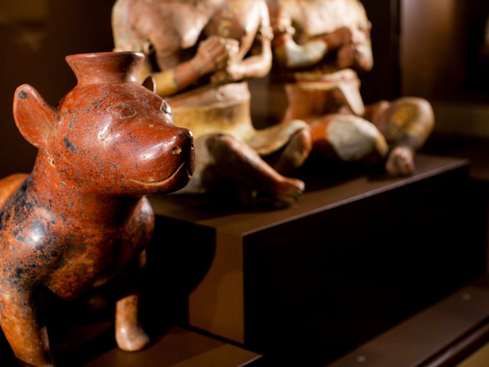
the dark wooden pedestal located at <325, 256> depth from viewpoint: 4 ft
